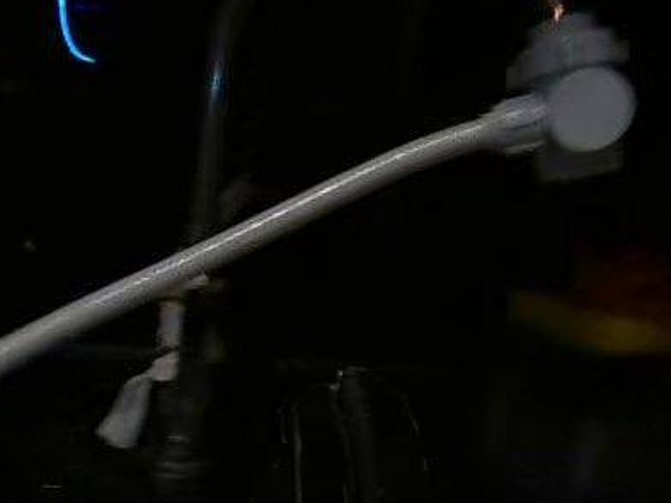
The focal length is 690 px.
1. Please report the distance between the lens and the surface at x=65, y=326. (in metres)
0.228 metres
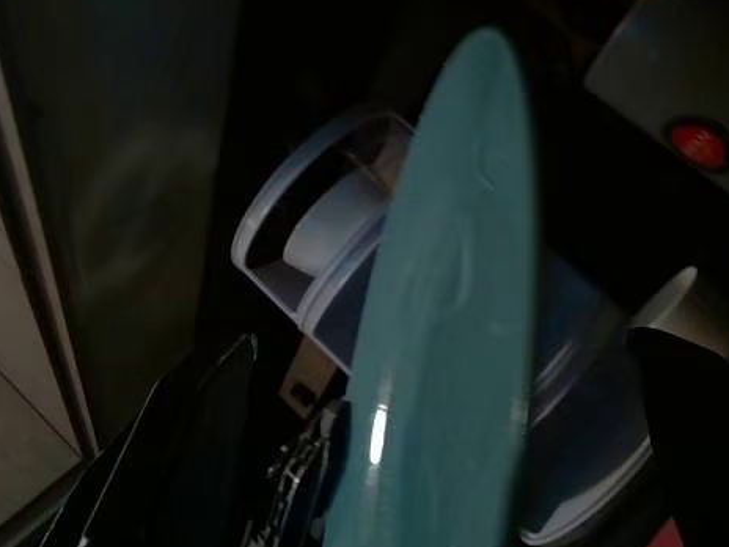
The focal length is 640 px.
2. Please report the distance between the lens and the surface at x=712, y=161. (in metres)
0.357 metres
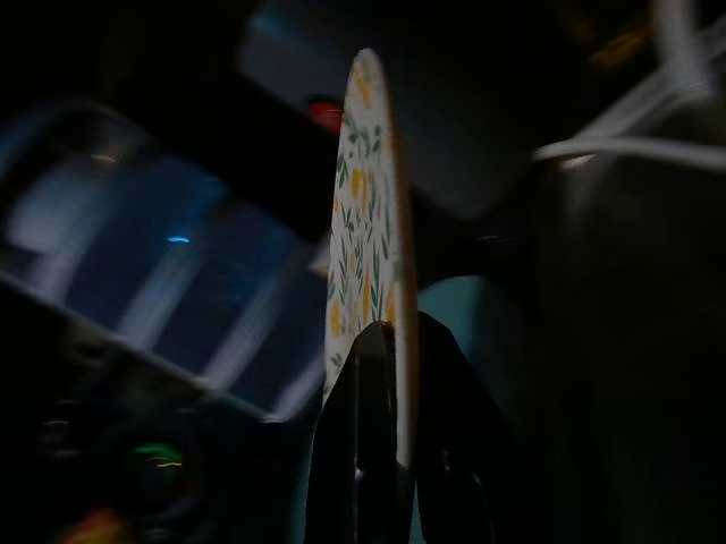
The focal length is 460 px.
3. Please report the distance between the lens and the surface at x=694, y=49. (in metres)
0.303 metres
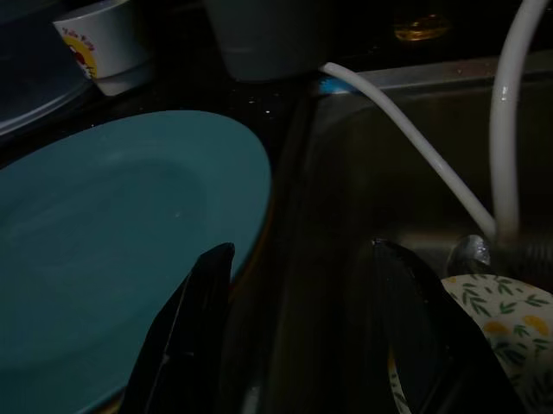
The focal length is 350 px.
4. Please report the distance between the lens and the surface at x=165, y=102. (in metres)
0.334 metres
